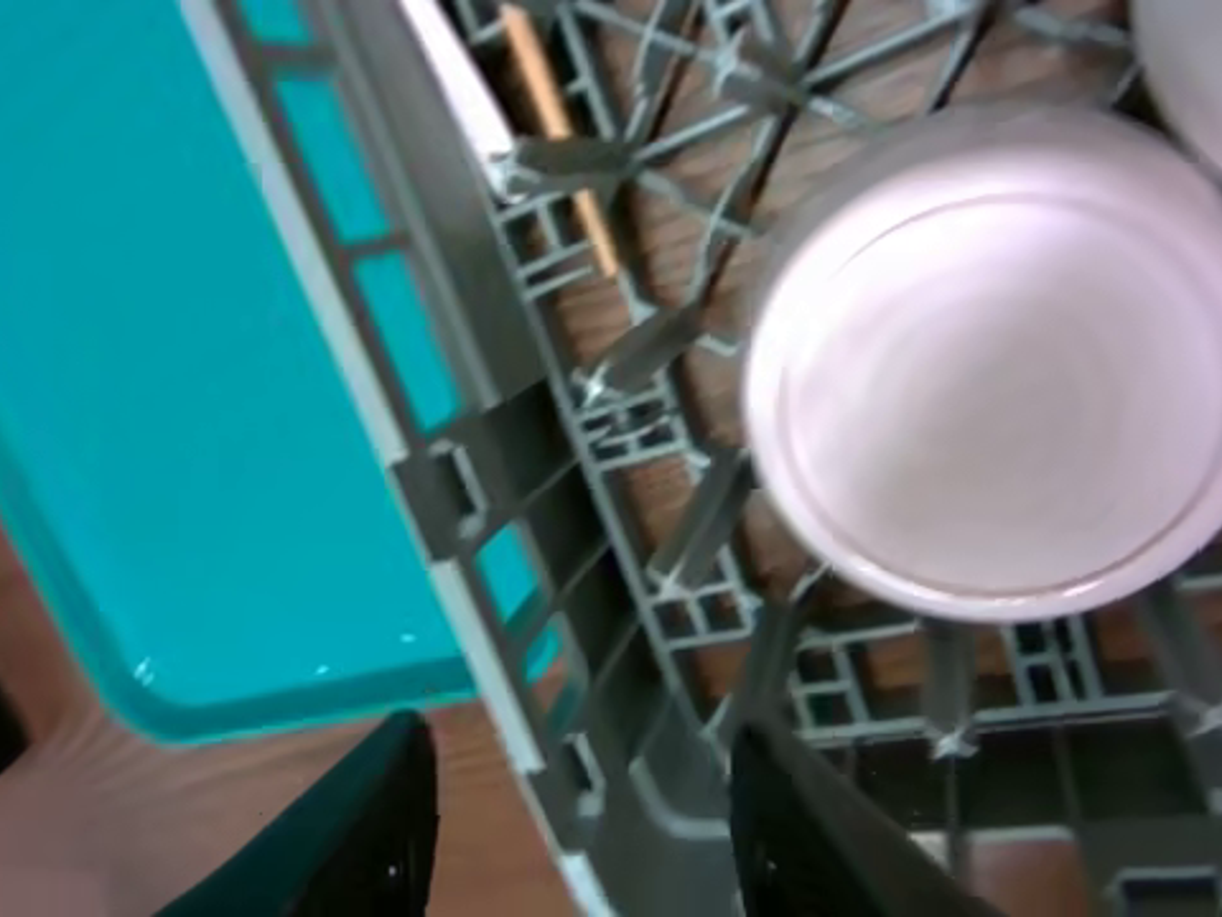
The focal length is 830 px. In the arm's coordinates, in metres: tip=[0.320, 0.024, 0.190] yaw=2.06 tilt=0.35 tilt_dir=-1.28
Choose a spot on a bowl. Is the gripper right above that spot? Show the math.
Bowl: pixel (1017, 357)
Where the gripper would land: (742, 451)
Offset right in the image ≈ 0.052 m
Offset up in the image ≈ 0.028 m
Image right, in the arm's axes = (cos(yaw), sin(yaw)) = (cos(2.06), sin(2.06)) = (-0.470, 0.883)
Image up, in the arm's axes = (-sin(yaw), cos(yaw)) = (-0.883, -0.470)
Move = offset right × image right + offset up × image up = 0.052 × (-0.470, 0.883) + 0.028 × (-0.883, -0.470) = (-0.049, 0.033) m
New position = tip + move = (0.320, 0.024) + (-0.049, 0.033) = (0.271, 0.057) m
Length of the move = √((-0.049)² + 0.033²) = 0.059 m
Lined up (within 0.02 m)? 0.059 ≥ 0.02, so no
